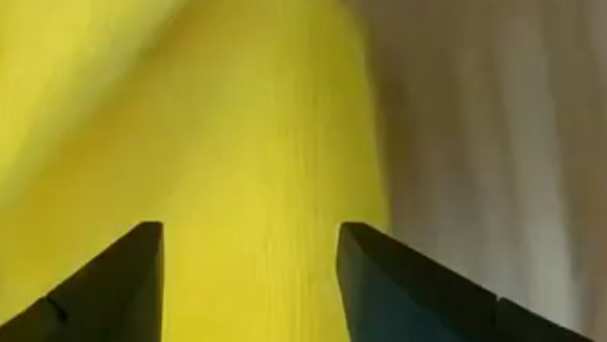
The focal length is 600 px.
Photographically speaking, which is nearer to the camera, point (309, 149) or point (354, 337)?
point (354, 337)

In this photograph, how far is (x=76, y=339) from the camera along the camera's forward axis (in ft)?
0.20

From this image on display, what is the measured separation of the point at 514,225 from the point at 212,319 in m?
0.08

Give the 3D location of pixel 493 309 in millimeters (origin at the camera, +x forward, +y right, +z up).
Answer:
(77, 22, -17)

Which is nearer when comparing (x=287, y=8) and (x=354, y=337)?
(x=354, y=337)

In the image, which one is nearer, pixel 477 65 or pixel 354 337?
pixel 354 337

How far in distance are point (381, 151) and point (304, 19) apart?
38 millimetres

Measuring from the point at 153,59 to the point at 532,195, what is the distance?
0.10 m

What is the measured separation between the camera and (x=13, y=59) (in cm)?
14.8

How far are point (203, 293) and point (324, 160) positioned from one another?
4.9 centimetres

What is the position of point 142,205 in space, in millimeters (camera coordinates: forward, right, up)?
(158, -44, -9)

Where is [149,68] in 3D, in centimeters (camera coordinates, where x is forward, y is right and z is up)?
(14.6, -3.9, 2.6)

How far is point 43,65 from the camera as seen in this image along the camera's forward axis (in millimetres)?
145

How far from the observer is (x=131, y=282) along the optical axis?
0.08 meters

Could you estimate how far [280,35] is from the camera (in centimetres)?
13.9

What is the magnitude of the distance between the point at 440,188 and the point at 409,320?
2.92 inches

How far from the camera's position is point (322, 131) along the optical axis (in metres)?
0.14

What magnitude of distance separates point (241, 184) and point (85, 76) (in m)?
0.05

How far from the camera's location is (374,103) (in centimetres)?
14.9

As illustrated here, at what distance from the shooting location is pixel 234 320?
15.7 cm

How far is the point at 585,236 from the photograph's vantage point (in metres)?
0.15
